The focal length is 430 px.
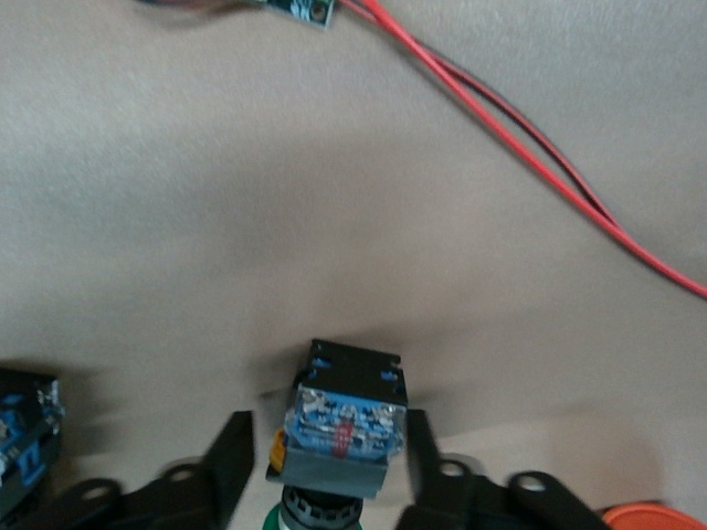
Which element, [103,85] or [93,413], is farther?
[93,413]

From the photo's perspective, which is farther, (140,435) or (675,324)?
(140,435)

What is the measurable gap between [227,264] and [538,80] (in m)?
0.108

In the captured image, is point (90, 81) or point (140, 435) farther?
point (140, 435)

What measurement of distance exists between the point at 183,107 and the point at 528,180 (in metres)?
0.103

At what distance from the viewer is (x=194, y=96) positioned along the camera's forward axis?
12.1 centimetres

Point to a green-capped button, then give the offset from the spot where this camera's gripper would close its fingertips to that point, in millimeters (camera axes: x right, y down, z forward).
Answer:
[337, 424], offset (5, -17, -38)

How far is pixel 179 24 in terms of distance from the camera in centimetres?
11.4

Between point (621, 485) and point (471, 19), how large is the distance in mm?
180

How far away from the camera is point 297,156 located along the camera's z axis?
12.6 centimetres

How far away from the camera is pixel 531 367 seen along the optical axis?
0.151 meters

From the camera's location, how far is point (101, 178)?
0.129 meters

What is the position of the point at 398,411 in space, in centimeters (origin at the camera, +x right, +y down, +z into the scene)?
(1.2, 4.2, 12.6)

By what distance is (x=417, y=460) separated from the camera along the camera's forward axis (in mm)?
127

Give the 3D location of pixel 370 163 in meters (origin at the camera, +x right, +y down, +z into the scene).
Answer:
(0.004, -0.031, 0.127)

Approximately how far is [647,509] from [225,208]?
198 mm

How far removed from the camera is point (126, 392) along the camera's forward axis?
158 mm

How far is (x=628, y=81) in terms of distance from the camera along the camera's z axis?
4.64 inches
